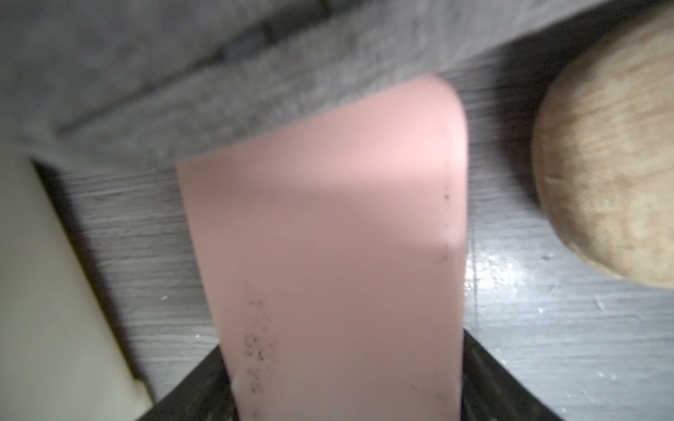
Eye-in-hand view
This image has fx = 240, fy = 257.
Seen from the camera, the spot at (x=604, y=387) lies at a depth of 8.9 cm.
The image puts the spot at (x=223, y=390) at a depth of 6.8 cm.
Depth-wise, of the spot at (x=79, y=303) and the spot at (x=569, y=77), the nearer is the spot at (x=569, y=77).
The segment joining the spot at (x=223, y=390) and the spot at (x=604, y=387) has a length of 13.6 cm.
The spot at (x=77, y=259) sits 9.5 cm from the camera.
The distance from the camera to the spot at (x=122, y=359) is 10.5 cm.
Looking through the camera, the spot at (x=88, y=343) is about 9.2 cm away.
